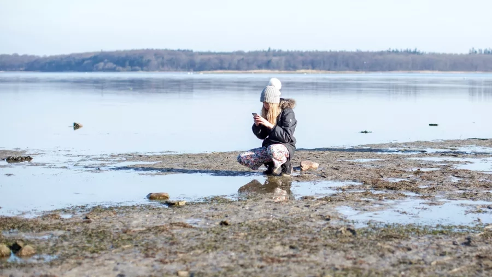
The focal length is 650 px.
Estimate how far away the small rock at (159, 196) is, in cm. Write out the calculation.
Opposite edges: (146, 196), (169, 196)
Real size ≈ 27.6 cm
Apparent size = 169 − 146 = 23 px
Depth = focal length × real size ÷ apparent size = 650 × 27.6 ÷ 23 = 780.0 cm
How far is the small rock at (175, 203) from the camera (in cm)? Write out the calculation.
Opposite edges: (165, 203), (186, 202)
Real size ≈ 23.8 cm
Apparent size = √((186 − 165)² + (203 − 202)²) = 21 px
Depth = focal length × real size ÷ apparent size = 650 × 23.8 ÷ 21 = 736.7 cm
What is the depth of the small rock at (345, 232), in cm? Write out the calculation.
Opposite edges: (337, 230), (356, 233)
Real size ≈ 17.4 cm
Apparent size = √((356 − 337)² + (233 − 230)²) = 19 px
Depth = focal length × real size ÷ apparent size = 650 × 17.4 ÷ 19 = 595.3 cm
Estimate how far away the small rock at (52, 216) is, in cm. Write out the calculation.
Opposite edges: (41, 216), (61, 216)
Real size ≈ 20.2 cm
Apparent size = 61 − 41 = 20 px
Depth = focal length × real size ÷ apparent size = 650 × 20.2 ÷ 20 = 656.5 cm
